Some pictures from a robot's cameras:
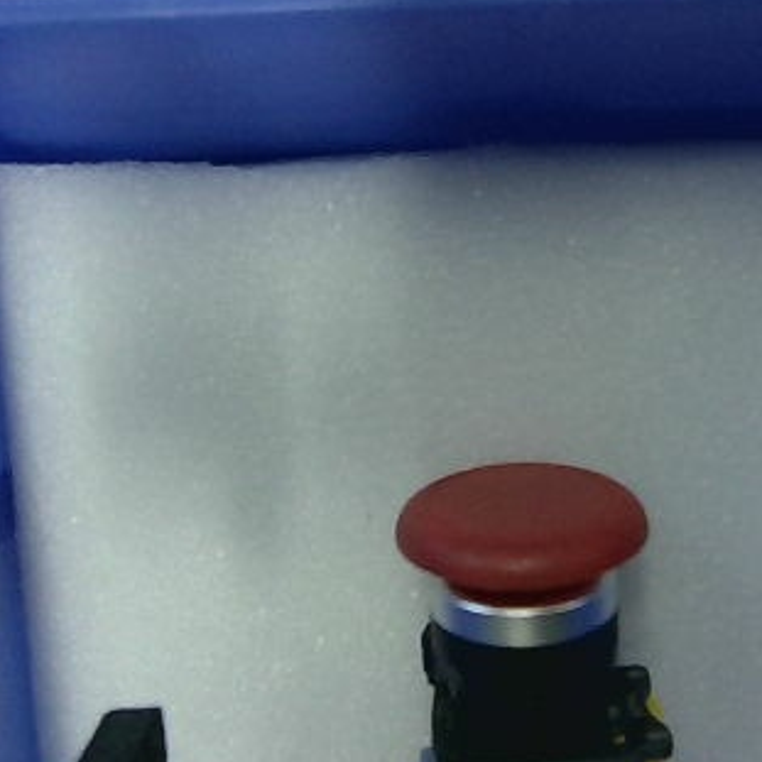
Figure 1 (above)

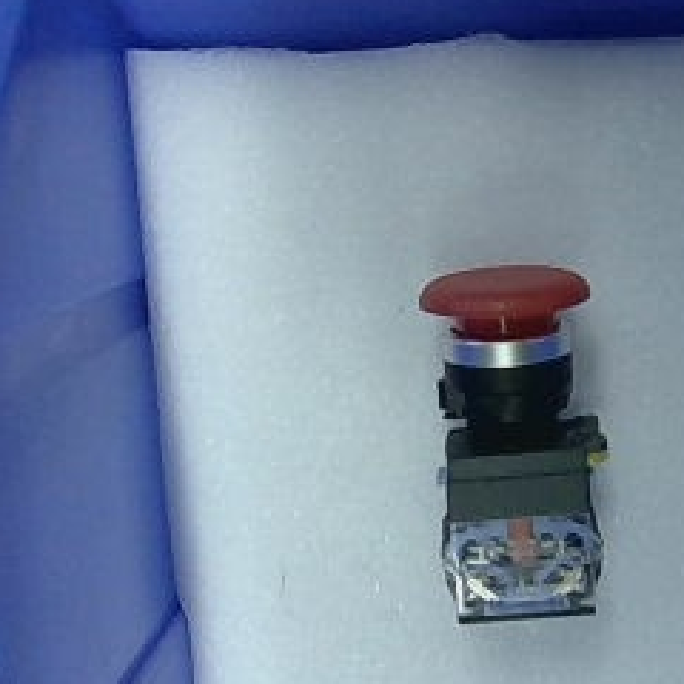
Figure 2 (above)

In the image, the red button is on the right.
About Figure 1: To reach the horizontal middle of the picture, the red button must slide left.
